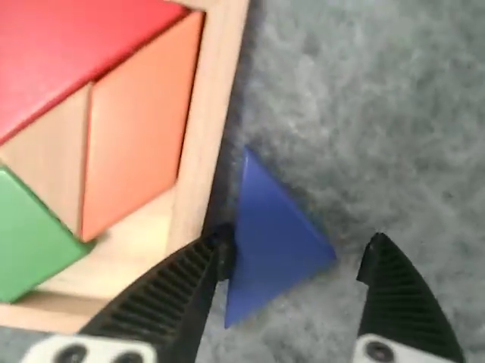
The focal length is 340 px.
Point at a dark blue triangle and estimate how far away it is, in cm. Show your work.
Position in the image: (269, 228)
Opposite edges: (234, 237), (333, 248)
Size in the image = sqrt((333 - 234)^2 + (248 - 237)^2) = 100 px
Real size: about 3.2 cm
Distance from the camera = focal length * real size / size in the image = 340 * 3.2 / 100 = 10.9 cm
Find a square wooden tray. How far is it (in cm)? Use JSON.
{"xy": [208, 136], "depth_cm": 9.8}
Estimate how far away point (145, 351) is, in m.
0.070
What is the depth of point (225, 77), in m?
0.093
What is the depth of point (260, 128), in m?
0.107
